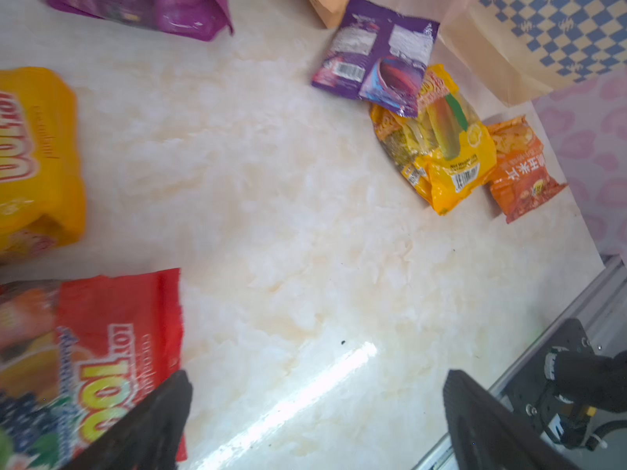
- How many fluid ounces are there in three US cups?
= There are 24 US fluid ounces in three US cups.
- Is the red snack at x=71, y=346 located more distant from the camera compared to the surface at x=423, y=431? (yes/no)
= No
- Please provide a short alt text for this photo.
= Several colourful packets lie around the edges of a pale, glossy tabletop, with dark gripper fingers visible at the bottom.
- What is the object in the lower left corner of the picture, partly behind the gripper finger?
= It is a red packet with large pale yellow lettering.
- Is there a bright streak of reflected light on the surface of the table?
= Yes, a bright streak of reflected light is visible on the table.
